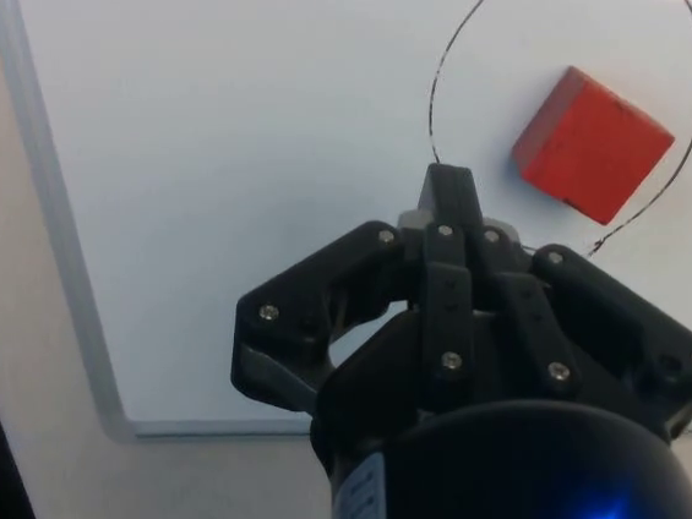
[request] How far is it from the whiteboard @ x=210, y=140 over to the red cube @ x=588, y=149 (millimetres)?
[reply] 196 mm.
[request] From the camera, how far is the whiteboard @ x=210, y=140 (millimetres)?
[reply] 404 mm.
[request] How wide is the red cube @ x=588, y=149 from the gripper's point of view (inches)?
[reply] 2.4 in.
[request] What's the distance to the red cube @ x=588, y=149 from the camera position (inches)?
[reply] 13.3 in.
